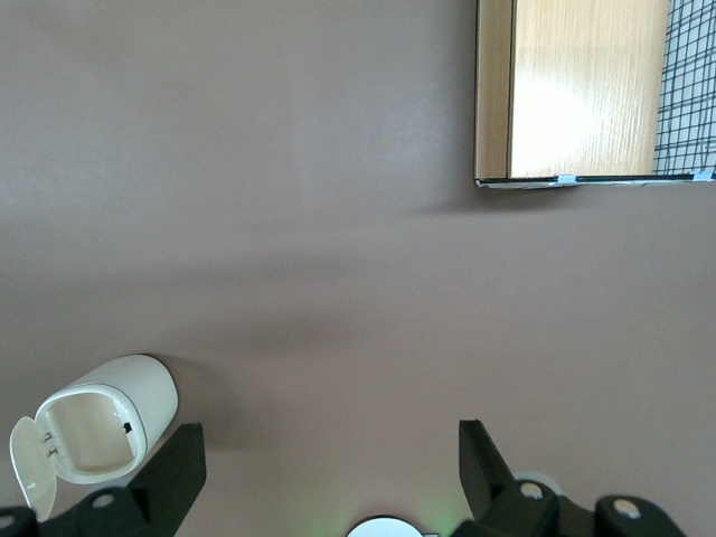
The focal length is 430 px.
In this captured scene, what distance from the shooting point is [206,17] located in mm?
570

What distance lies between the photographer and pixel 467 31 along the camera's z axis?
57.5cm

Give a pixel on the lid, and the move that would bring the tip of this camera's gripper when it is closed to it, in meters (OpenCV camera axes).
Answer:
[33,465], offset (-0.383, 0.181, 0.354)

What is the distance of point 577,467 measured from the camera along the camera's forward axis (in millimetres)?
698

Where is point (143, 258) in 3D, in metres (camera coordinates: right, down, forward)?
(-0.322, -0.015, 0.629)

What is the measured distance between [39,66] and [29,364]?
1.427ft

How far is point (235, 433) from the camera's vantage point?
2.237 feet

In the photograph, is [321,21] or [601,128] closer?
[601,128]

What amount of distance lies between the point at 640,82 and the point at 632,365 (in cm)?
43.1

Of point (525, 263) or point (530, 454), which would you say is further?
point (530, 454)

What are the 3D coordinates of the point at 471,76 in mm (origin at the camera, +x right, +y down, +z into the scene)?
(148, -263, 585)

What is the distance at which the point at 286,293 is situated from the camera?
2.100ft

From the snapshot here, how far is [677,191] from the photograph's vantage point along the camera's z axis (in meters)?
0.618

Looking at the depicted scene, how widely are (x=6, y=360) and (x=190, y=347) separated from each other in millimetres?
286

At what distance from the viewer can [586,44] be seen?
43.7 centimetres

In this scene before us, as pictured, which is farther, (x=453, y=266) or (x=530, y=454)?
(x=530, y=454)

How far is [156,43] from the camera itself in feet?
1.886

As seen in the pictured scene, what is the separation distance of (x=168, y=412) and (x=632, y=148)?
687mm
